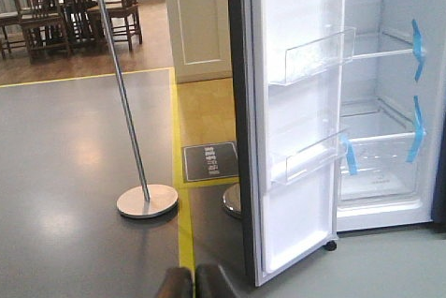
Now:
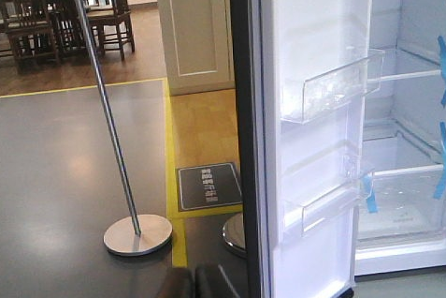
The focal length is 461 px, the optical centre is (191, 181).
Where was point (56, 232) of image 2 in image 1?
[73, 200]
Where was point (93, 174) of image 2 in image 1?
[104, 152]
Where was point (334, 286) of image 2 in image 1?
[318, 234]
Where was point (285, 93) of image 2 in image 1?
[272, 61]
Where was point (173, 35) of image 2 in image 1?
[179, 25]
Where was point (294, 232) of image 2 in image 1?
[281, 181]
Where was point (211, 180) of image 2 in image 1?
[214, 156]
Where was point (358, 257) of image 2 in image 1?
[340, 214]
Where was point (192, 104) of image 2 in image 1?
[197, 91]
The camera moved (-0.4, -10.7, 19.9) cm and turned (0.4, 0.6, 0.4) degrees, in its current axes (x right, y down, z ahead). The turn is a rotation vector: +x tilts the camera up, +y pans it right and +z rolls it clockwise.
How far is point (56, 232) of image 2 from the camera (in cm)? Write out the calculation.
Same point in image 1: (73, 200)
Lens distortion: small
Without the rotation = (73, 200) rotated by (-0.4, -0.6, -0.4) degrees = (68, 204)
Shift in y = 204 − 232 = -28 px
Pixels from centre = 204 − 181 = 23 px
Depth = (focal length × move down − pixels from centre × move ahead) / shift = (461 × (-10.7) − 23 × 19.9) / (-28) = (-4932.7 − 457.7) / (-28) = -5390.4 / (-28) = 192.5 cm
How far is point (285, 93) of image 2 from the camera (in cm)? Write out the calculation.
Same point in image 1: (272, 61)
Lens distortion: small
Without the rotation = (272, 61) rotated by (-0.4, -0.6, -0.4) degrees = (266, 64)
Shift in y = 64 − 93 = -29 px
Pixels from centre = 64 − 181 = -117 px
Depth = (focal length × move down − pixels from centre × move ahead) / shift = (461 × (-10.7) − (-117) × 19.9) / (-29) = (-4932.7 − (-2328.3)) / (-29) = -2604.4 / (-29) = 89.8 cm
